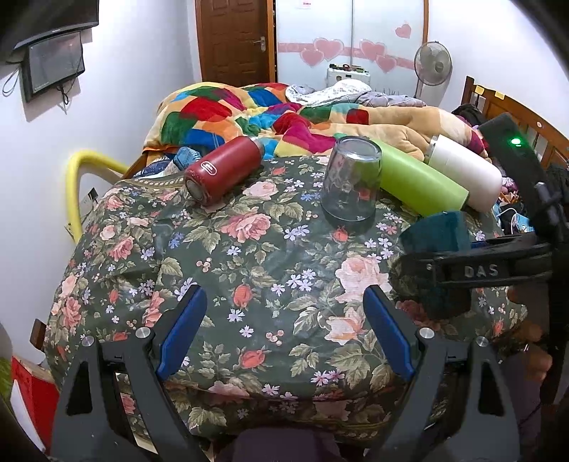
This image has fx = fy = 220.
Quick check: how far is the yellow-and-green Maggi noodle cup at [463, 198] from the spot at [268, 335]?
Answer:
I can't find the yellow-and-green Maggi noodle cup in this picture.
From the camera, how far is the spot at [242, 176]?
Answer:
11.6 inches.
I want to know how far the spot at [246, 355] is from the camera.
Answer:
6.2 inches.
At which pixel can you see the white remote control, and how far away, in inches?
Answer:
I'd need a view that shows the white remote control, and this one doesn't.
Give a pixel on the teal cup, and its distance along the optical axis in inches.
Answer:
[441, 231], 6.0 inches
